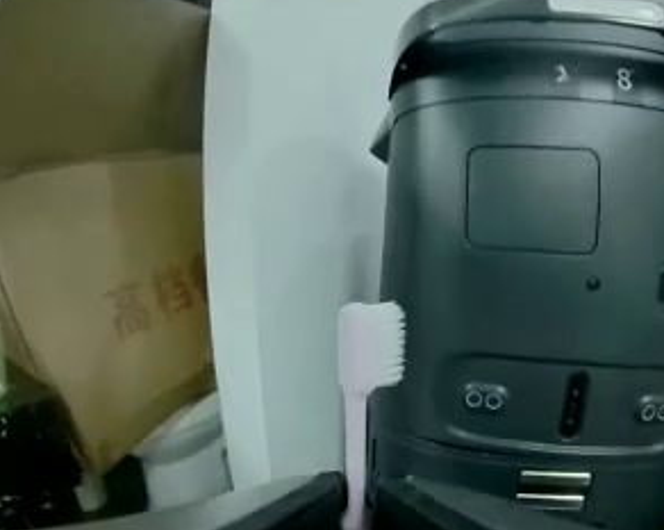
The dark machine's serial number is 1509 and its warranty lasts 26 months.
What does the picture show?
A gripper holds a pale pink toothbrush upright in front of a white surface and a dark grey machine, with a cardboard box on the left.

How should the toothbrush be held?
Gently, by its handle

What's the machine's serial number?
The machine's serial number is 1509.

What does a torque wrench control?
How tightly a fastener is turned

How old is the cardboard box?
I can't tell its age from a photo.

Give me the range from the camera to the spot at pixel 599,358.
Approx. 34.0cm.

